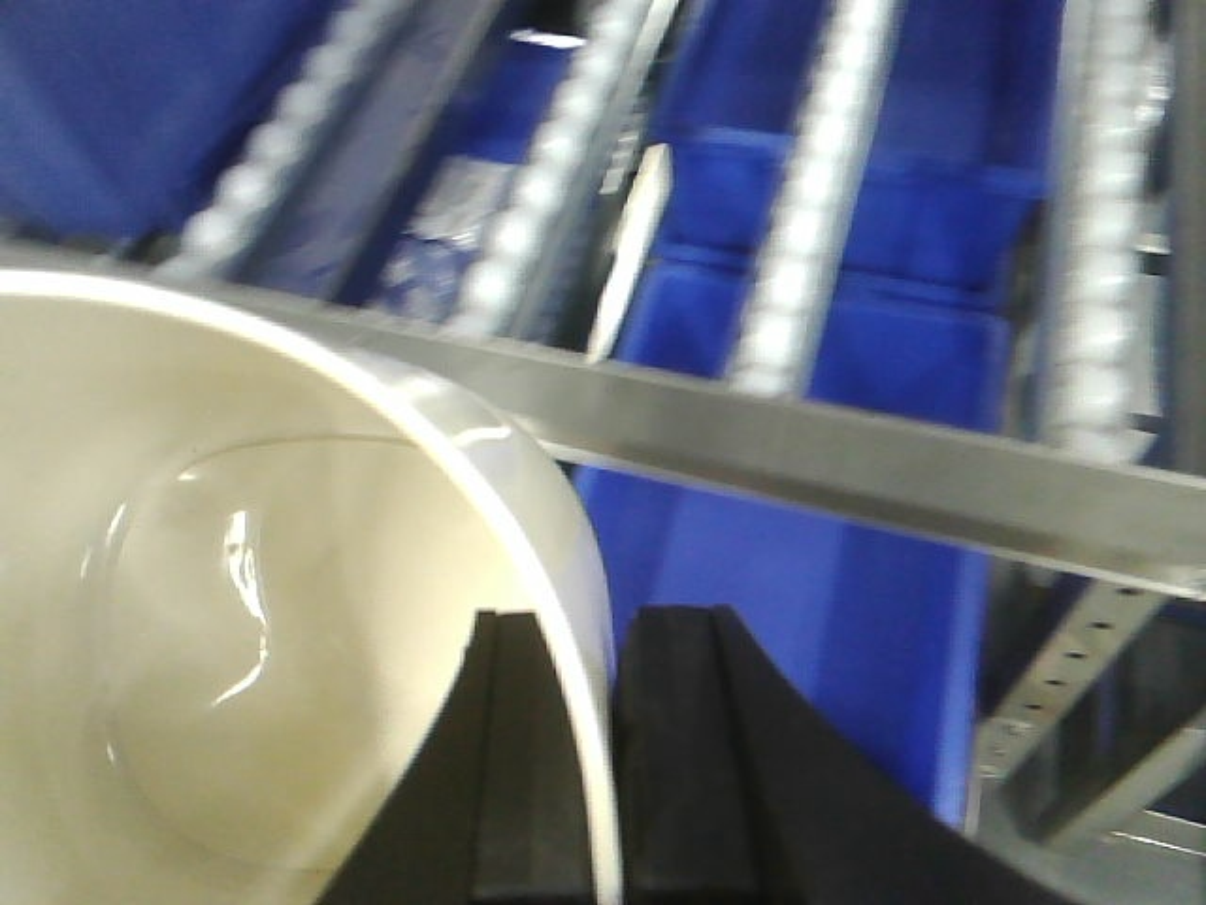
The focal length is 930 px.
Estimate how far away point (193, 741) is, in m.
0.168
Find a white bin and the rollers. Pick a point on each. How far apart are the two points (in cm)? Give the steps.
White bin: at (245, 564), depth ~ 17.2 cm
Rollers: at (816, 187), depth ~ 53.1 cm
Difference in the image plane ~ 24.5 cm
Depth difference = 53.1 - 17.2 = 35.9 cm
Total distance = sqrt(difference in the image plane**2 + depth difference**2) = sqrt(24.5**2 + 35.9**2) = 43.5 cm
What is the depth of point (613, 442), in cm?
45.7
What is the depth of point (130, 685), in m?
0.167
